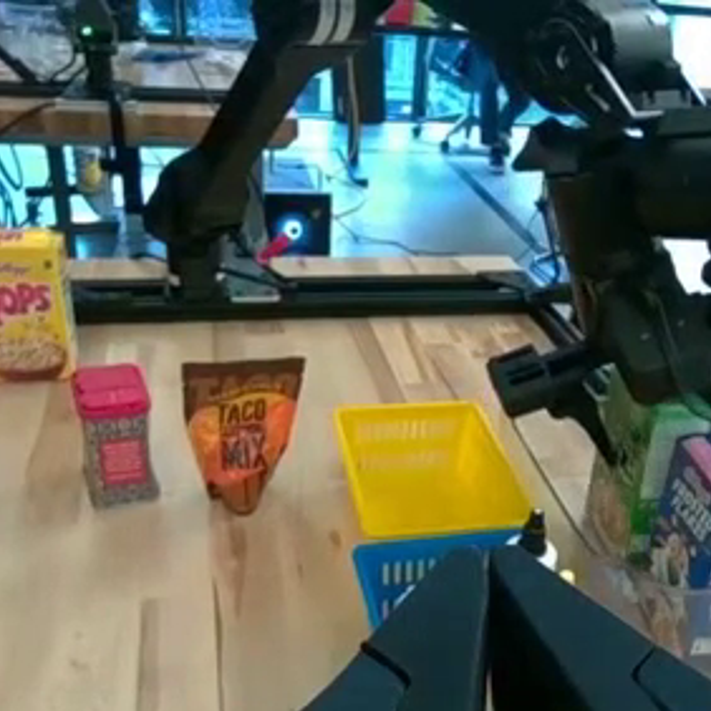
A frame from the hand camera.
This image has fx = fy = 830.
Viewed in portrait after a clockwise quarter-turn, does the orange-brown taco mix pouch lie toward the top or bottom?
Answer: top
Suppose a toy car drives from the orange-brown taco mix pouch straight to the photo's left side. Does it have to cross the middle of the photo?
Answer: no
